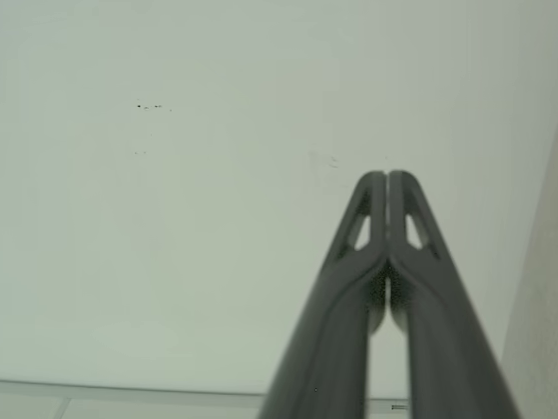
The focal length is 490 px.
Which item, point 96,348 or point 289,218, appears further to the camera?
point 96,348

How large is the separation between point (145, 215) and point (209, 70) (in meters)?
0.306

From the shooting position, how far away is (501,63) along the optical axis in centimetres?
55.0

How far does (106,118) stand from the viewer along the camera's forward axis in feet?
2.445

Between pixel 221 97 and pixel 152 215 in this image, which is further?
pixel 152 215

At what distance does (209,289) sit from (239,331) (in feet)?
0.420

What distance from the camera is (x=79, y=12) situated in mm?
643

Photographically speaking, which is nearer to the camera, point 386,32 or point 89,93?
point 386,32

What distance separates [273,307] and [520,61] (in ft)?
2.087

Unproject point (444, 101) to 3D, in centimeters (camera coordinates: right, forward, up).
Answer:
(21.5, 60.5, 14.1)

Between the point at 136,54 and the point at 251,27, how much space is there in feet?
0.534

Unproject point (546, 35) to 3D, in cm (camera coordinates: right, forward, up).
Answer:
(31.4, 51.4, 20.6)

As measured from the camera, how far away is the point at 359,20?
560 mm

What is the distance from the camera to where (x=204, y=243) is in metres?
0.882

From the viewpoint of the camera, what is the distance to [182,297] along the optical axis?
99.0cm

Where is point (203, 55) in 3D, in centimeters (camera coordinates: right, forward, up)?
(-9.7, 64.2, 19.9)

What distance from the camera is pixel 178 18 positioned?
616 millimetres

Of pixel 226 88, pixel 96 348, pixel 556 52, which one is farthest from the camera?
pixel 96 348

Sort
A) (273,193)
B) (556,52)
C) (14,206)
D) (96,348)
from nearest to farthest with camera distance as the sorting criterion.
(556,52)
(273,193)
(14,206)
(96,348)

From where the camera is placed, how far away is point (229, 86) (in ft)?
2.179

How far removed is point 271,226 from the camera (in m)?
0.826

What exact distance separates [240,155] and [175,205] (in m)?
0.159

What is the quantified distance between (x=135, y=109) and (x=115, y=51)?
0.282 ft
